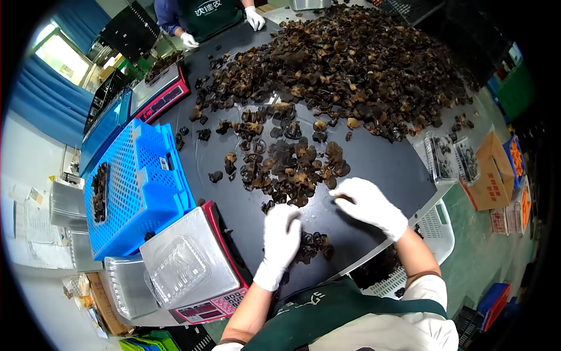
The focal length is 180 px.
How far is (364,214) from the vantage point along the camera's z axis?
0.298 meters

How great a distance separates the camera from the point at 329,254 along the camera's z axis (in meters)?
0.421

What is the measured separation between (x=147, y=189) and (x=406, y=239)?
0.604 m

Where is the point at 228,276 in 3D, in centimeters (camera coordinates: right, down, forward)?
(-10.3, 22.4, 35.7)

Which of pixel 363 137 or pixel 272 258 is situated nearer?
pixel 272 258

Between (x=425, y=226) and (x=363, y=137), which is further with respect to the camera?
(x=425, y=226)

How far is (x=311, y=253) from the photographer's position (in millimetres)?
419

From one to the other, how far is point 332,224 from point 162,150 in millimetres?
603

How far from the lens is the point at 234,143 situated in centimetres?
54.8

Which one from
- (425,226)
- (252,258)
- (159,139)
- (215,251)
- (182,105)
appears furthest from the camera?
(425,226)

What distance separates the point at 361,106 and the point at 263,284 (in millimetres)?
525

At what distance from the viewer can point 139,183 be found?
0.391 m

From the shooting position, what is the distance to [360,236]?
42.1cm

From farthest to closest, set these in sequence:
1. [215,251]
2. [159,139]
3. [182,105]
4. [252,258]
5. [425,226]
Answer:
[425,226]
[182,105]
[159,139]
[252,258]
[215,251]

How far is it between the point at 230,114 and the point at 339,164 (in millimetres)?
388

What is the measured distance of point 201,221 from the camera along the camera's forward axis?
1.302 ft

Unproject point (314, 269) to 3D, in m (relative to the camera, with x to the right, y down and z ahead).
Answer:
(0.106, 0.241, 0.420)

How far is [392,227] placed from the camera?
264 millimetres

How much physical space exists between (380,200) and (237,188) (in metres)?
0.374

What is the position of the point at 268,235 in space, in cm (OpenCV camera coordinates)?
(-1.0, 12.1, 36.3)

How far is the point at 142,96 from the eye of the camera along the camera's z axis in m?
0.591

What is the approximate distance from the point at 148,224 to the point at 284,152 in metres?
0.462
